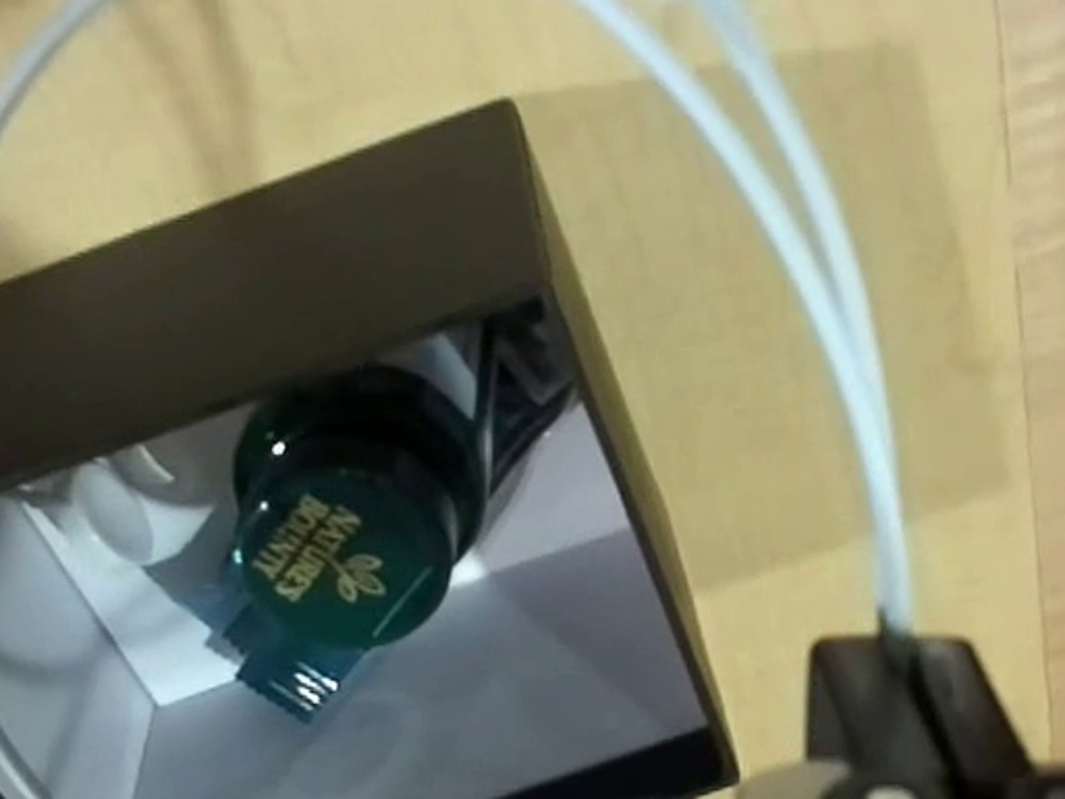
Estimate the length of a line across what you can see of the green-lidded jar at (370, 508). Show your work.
Real span: about 4.7 cm
Edge pixels: (240, 505), (485, 511)
Span in the image = sqrt((485 - 240)^2 + (511 - 505)^2) = 245 px
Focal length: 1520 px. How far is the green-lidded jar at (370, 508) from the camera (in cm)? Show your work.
Distance = focal length * real span / span in the image = 1520 * 4.7 / 245 = 29.2 cm
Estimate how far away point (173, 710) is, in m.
0.409
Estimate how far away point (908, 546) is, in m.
0.419
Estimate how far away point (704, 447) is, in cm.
39.9
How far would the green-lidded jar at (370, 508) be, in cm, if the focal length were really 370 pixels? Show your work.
Distance = focal length * real span / span in the image = 370 * 4.7 / 245 = 7.1 cm
